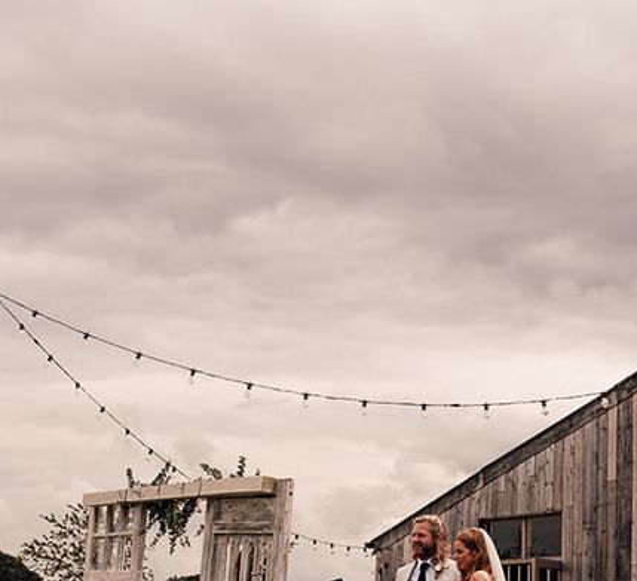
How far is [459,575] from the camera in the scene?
9.54m

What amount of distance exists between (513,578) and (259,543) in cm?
1040

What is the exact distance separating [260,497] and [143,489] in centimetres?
137

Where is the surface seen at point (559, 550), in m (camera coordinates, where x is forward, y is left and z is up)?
(17.11, -2.81, -3.03)

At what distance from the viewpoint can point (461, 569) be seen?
9.46 m

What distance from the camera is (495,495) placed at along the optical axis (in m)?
18.1

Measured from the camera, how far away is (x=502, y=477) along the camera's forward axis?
1801 centimetres

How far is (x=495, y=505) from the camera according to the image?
18036 mm

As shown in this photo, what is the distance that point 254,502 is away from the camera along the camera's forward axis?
7.73 m

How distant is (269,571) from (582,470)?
9.92 metres

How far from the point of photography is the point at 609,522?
16327 millimetres

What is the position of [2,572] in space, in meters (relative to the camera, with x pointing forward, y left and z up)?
(49.29, 10.78, -9.61)

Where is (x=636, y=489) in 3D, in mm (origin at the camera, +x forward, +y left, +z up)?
(16125, -3476, -2181)

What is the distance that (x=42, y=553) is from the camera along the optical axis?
39.0 metres

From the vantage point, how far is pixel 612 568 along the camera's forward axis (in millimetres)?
16157

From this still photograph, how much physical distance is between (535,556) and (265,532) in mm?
10365
